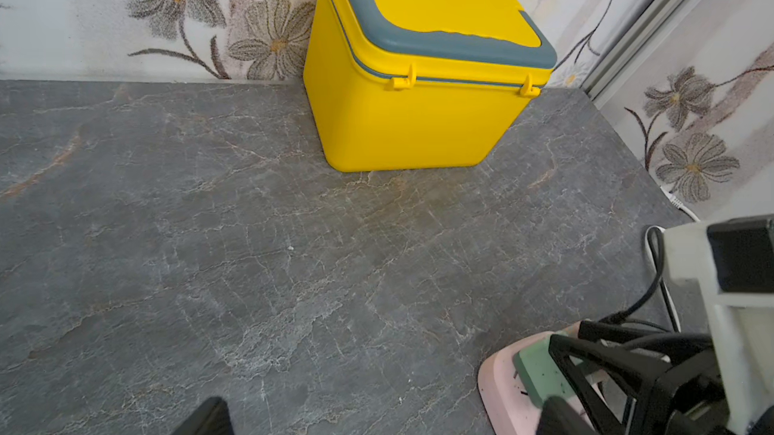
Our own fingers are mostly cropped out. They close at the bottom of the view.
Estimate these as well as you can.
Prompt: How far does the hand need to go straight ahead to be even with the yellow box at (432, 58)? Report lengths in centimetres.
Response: 27.5 cm more.

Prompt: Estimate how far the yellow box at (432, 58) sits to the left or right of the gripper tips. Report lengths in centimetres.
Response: About 4.3 cm to the right.

